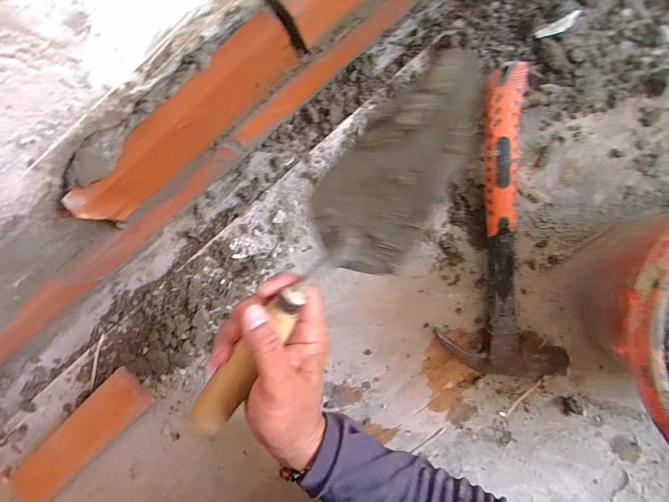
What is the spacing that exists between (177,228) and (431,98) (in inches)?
13.96

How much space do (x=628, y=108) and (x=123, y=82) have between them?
18.29 inches

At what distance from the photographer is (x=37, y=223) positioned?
0.324 m

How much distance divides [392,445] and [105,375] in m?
0.364

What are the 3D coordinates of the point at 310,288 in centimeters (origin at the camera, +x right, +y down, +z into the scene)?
(-1.7, 2.8, 25.8)

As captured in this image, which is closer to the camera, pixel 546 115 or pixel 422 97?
pixel 422 97

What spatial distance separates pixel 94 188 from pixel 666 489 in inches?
24.75

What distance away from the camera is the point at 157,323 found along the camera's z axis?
16.82 inches

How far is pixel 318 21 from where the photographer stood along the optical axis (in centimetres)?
29.9

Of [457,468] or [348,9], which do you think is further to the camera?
[457,468]

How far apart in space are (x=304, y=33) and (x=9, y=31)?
7.66 inches

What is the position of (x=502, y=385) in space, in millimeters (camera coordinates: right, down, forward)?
(185, 148, 387)

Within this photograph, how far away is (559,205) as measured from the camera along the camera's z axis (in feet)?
1.206

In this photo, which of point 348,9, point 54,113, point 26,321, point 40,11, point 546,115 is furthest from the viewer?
point 26,321

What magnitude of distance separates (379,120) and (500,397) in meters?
0.335

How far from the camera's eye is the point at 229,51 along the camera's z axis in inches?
10.80

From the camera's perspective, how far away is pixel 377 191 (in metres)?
0.242

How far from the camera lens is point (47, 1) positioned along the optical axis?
0.622 feet

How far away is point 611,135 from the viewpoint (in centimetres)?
35.9

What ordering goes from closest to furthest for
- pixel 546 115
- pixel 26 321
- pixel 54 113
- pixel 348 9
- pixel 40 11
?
pixel 40 11 → pixel 54 113 → pixel 348 9 → pixel 546 115 → pixel 26 321

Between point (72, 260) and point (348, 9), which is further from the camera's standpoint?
point (72, 260)

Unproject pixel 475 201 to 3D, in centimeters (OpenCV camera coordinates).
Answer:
(15.0, -5.3, 37.5)

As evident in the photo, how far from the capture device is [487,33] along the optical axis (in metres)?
0.368
